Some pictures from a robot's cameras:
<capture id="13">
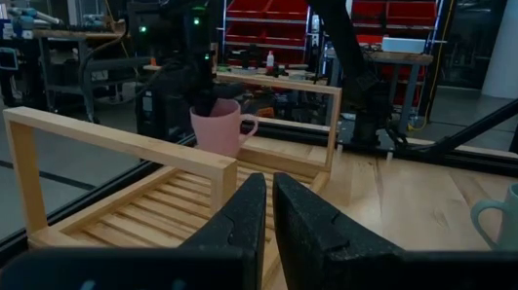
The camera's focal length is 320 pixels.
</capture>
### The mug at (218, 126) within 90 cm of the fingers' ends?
Yep

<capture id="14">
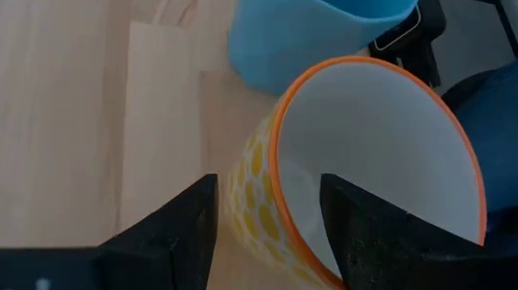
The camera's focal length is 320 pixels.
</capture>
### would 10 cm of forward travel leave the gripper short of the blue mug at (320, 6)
Nope

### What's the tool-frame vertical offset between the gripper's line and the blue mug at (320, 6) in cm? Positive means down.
-6.2

